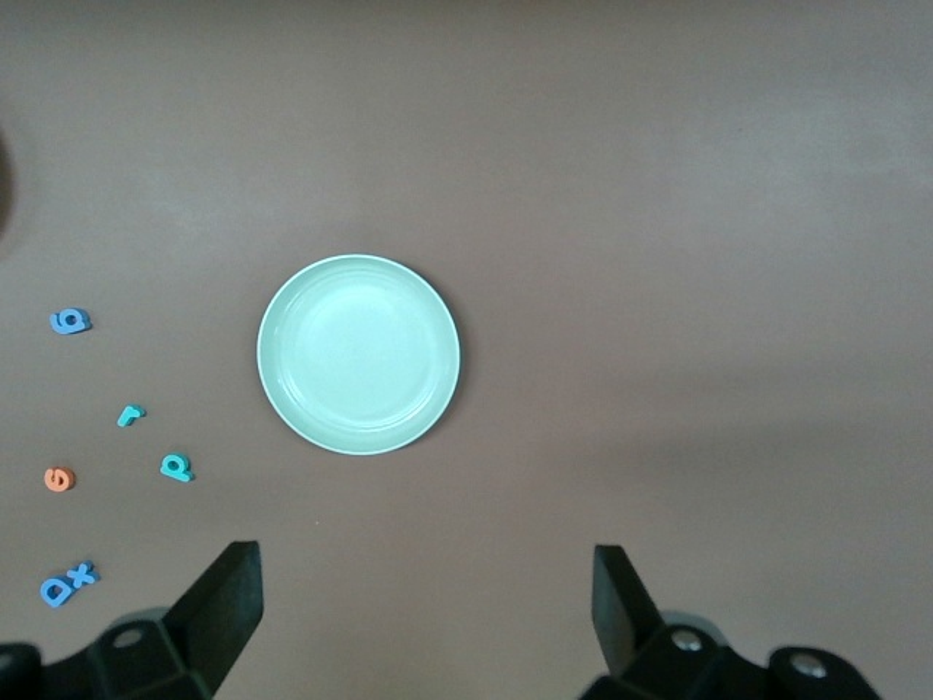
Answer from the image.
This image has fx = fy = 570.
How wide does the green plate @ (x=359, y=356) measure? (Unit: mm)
Around 198 mm across.
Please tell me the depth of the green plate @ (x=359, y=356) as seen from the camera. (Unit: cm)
Somewhere near 57.1 cm.
